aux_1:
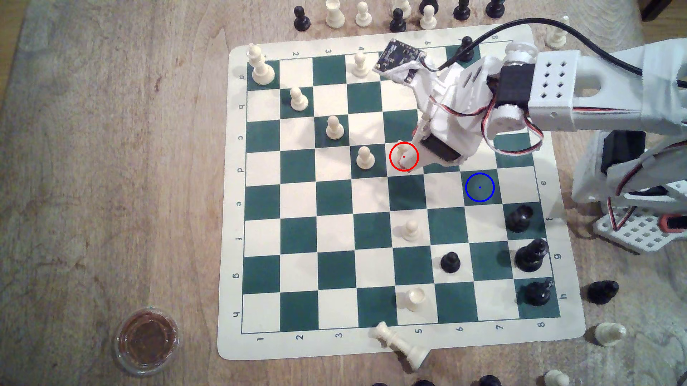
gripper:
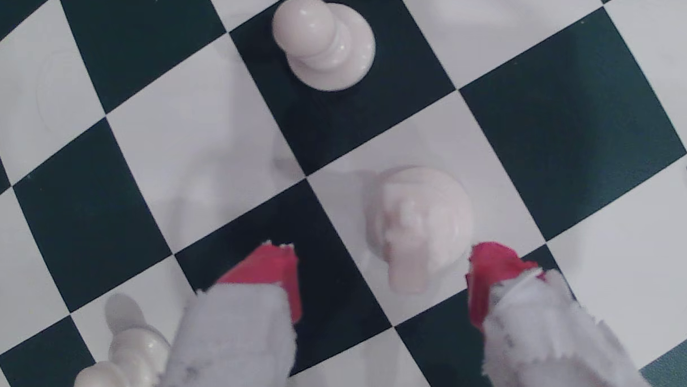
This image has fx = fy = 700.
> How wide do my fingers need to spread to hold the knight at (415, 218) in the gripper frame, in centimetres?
Looks like 2.1 cm.
